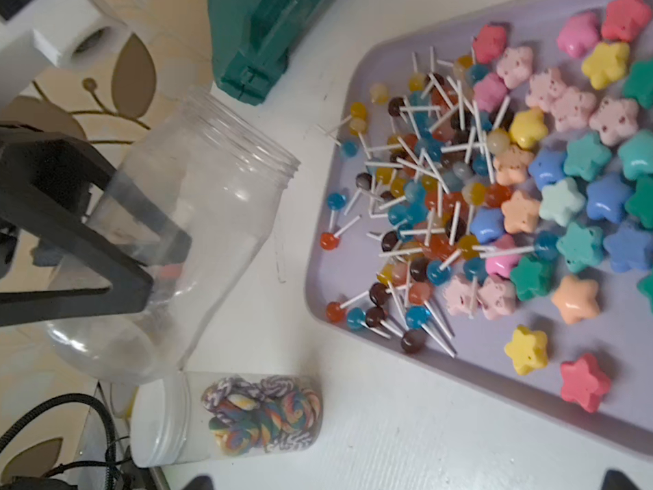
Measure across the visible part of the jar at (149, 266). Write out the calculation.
True size ~ 14.3 cm
Edge pixels: (81, 370), (245, 122)
Size in the image = sqrt((245 - 81)**2 + (370 - 122)**2) = 297 px
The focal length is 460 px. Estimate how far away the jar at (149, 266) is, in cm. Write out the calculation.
Distance from the camera = focal length * true size / size in the image = 460 * 14.3 / 297 = 22.1 cm
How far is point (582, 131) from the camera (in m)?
0.249
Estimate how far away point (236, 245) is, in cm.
23.4
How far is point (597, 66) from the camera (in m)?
0.240
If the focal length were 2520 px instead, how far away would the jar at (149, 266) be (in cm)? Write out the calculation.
Distance from the camera = focal length * true size / size in the image = 2520 * 14.3 / 297 = 121.3 cm
